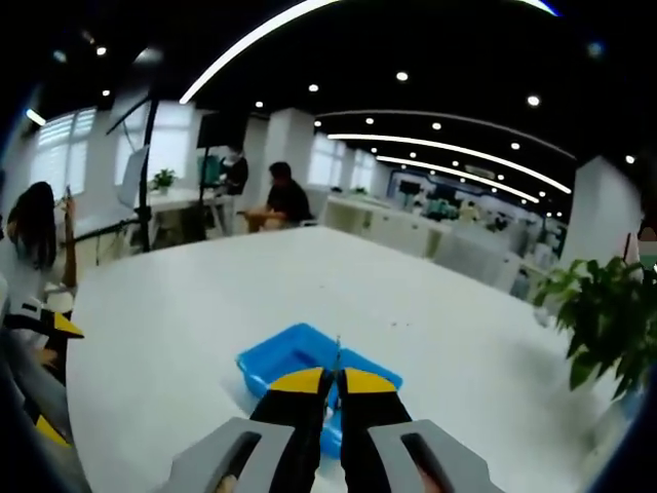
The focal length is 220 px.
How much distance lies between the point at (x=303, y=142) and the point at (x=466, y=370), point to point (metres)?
~4.40 m

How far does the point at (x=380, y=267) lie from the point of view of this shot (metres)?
~0.75 m

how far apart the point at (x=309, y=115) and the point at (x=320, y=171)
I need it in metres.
~1.61 m

